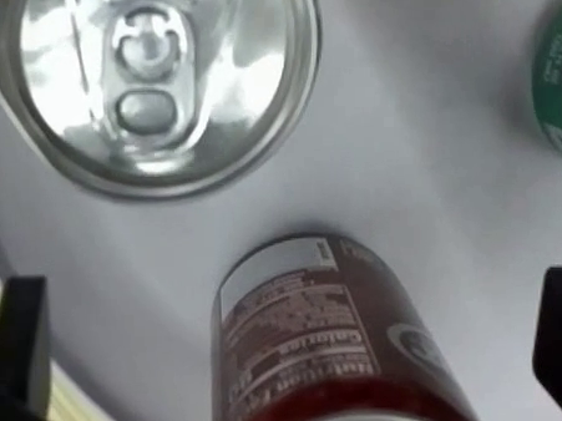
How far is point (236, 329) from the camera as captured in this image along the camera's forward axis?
22.3cm

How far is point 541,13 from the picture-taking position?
25.8cm

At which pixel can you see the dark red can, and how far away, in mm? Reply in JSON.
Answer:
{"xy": [319, 343], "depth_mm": 193}

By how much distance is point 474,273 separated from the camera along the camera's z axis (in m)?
0.274

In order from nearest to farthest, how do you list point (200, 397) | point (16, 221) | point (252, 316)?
point (252, 316) → point (16, 221) → point (200, 397)

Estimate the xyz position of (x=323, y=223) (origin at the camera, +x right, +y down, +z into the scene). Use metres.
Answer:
(0.011, 0.004, 0.266)

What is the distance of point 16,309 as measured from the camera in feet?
0.454

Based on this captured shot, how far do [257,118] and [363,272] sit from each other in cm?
9.3

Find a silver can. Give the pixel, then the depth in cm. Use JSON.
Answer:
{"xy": [153, 33], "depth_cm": 14.7}

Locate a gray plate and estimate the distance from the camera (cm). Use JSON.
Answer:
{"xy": [415, 92], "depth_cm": 26.0}

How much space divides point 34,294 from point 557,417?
7.54 inches

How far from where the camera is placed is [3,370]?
0.122 meters

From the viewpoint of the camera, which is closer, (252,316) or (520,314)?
(252,316)

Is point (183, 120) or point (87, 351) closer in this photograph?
point (183, 120)

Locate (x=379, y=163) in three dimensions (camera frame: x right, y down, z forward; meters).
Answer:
(0.027, -0.013, 0.263)

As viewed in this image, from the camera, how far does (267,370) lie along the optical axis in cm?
19.0

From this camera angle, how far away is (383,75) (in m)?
0.258

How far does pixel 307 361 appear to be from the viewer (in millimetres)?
186

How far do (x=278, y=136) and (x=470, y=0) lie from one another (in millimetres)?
120
